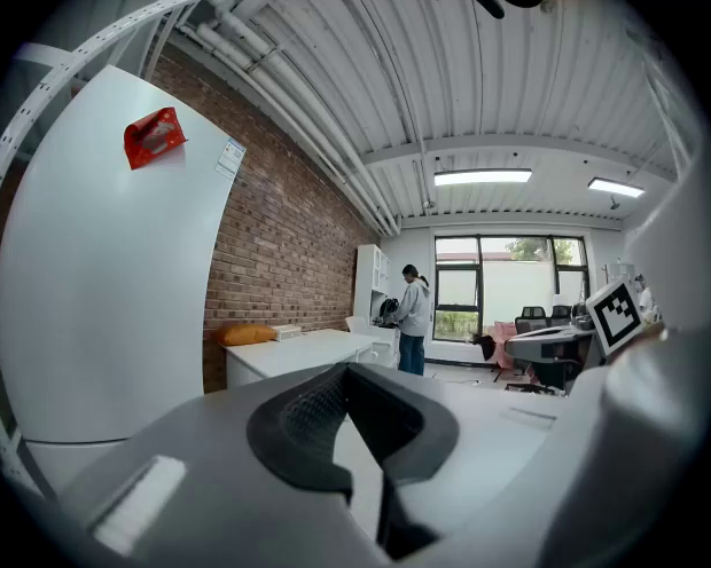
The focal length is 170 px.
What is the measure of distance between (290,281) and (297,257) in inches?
9.08

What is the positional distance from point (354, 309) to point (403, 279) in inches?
59.85

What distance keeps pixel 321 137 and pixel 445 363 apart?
3811mm

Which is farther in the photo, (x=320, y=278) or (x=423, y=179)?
(x=423, y=179)

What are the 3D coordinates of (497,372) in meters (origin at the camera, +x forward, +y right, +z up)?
(2.268, 2.364, -1.476)

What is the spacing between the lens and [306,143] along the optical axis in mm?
1402

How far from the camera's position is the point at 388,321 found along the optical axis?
2.357 metres

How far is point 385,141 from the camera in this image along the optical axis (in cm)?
170.4

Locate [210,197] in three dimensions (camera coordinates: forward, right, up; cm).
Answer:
(33.9, -37.8, 22.8)

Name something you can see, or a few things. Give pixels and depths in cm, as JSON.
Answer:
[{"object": "desk", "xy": [295, 355], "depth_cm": 88.2}]

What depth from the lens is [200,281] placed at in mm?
340

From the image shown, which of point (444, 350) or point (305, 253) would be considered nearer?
point (305, 253)

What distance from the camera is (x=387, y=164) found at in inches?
72.15

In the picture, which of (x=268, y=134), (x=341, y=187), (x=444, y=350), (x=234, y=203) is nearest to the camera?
(x=234, y=203)

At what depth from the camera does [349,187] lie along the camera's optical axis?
200.4 cm

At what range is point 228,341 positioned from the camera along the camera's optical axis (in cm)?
77.2

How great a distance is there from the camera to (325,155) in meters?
1.586

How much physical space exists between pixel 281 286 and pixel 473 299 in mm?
3529
